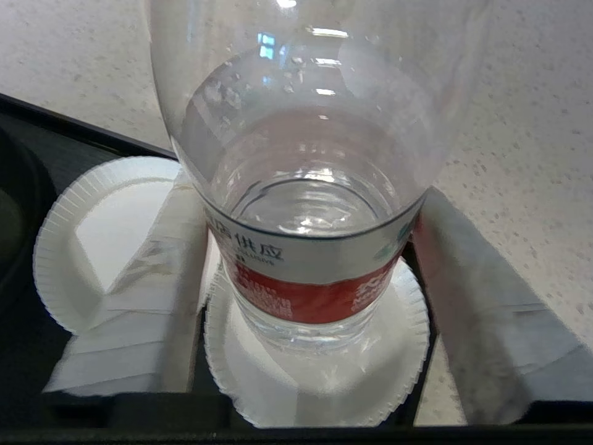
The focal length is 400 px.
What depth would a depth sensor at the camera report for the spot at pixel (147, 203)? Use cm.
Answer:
22.8 centimeters.
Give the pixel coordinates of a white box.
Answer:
I can't see the white box here.
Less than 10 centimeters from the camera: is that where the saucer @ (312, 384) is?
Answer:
No.
